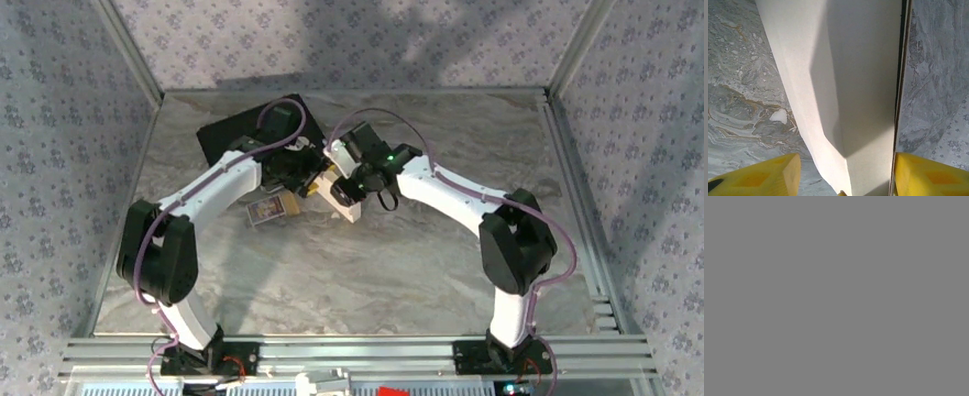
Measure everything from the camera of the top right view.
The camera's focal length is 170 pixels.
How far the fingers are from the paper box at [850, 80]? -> About 47 millimetres
